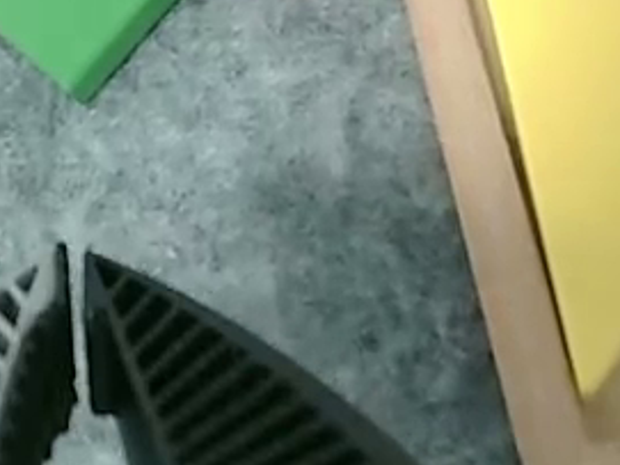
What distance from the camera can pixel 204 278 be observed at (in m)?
0.182

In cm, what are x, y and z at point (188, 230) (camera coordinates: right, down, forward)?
(-2.2, 0.0, 18.4)

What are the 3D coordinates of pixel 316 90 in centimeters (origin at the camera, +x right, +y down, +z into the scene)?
(0.1, -2.6, 18.6)

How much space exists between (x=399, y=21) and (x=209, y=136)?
0.132 feet

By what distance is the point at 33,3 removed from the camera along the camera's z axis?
19.1 cm

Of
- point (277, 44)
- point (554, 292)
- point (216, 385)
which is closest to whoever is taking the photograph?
point (216, 385)

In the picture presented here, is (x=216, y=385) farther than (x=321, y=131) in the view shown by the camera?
No

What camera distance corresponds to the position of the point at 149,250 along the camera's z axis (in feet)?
0.606

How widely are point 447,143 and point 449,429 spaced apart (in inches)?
1.76

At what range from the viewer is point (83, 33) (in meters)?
0.188

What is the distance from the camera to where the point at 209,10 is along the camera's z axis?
194 mm

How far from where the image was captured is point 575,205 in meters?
0.164

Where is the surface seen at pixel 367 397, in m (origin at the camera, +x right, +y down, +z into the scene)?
(0.009, 0.026, 0.172)

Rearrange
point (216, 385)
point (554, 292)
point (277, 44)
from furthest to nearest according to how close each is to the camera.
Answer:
point (277, 44) > point (554, 292) > point (216, 385)

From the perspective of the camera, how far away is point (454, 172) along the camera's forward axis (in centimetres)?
17.0

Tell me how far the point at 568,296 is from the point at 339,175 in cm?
4.3

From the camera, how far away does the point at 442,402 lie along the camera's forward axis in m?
0.170

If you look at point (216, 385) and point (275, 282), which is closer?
point (216, 385)

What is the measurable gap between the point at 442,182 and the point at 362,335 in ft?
0.095

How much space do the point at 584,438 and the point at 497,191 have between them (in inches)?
1.49

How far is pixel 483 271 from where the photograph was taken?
0.543ft

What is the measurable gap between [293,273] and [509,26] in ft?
0.179
